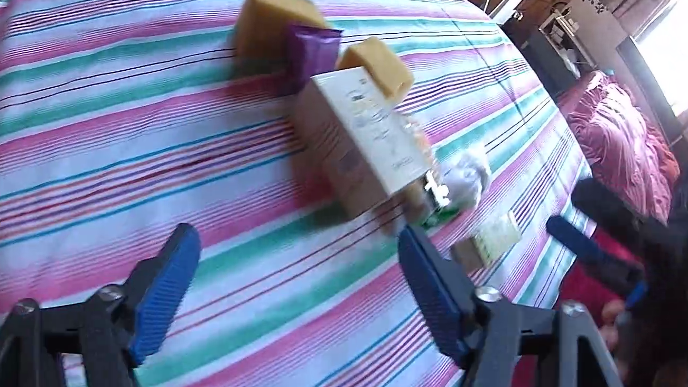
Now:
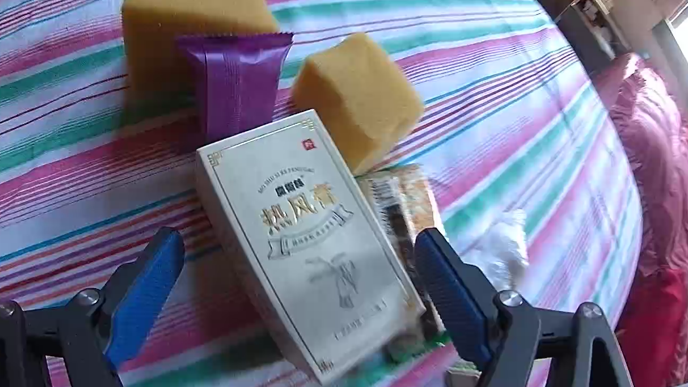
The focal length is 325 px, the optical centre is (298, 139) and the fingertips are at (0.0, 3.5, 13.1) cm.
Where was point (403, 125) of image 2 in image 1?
[404, 86]
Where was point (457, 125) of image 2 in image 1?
[434, 99]
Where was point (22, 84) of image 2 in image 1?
[148, 45]
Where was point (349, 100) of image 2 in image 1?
[375, 69]
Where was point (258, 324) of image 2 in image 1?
[332, 196]
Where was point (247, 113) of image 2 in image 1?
[323, 70]
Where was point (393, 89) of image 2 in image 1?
[399, 68]
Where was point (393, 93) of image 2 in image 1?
[399, 70]
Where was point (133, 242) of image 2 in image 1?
[249, 144]
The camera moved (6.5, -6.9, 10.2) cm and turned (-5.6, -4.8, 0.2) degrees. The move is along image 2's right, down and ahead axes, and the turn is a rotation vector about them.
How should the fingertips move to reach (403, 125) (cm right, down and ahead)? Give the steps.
Match in image 1: (404, 86)
Lens distortion: small
With the camera's turn undone = (404, 86) rotated by (5.6, 4.8, -0.2) degrees = (438, 50)
Parallax in y = 50 - 125 = -75 px
Pixels from centre = 50 - 139 = -89 px
Depth = (focal length * move down - pixels from centre * move ahead) / parallax = (325 * (-6.9) - (-89) * 10.2) / (-75) = (-2242.5 - (-907.8)) / (-75) = -1334.7 / (-75) = 17.8 cm
Right of the camera ≈ 6.0 cm
Down from the camera ≈ -0.8 cm
From the fingertips = (right, down, depth) - fingertips = (6.0, -0.8, 17.8) - (0.0, 3.5, 13.1) = (6.0, -4.3, 4.7) cm
Would closing now pinch that exact spot? no
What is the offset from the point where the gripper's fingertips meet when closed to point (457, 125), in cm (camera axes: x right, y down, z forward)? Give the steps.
Match in image 1: (434, 99)
Lens distortion: large, but it has little effect on this depth
With the camera's turn undone = (434, 99) rotated by (5.6, 4.8, -0.2) degrees = (470, 63)
Parallax in y = 63 - 125 = -62 px
Pixels from centre = 63 - 139 = -76 px
Depth = (focal length * move down - pixels from centre * move ahead) / parallax = (325 * (-6.9) - (-76) * 10.2) / (-62) = (-2242.5 - (-775.2)) / (-62) = -1467.3 / (-62) = 23.7 cm
Right of the camera ≈ 12.7 cm
Down from the camera ≈ -1.1 cm
From the fingertips = (right, down, depth) - fingertips = (12.7, -1.1, 23.7) - (0.0, 3.5, 13.1) = (12.7, -4.6, 10.6) cm
Would closing now pinch that exact spot? no
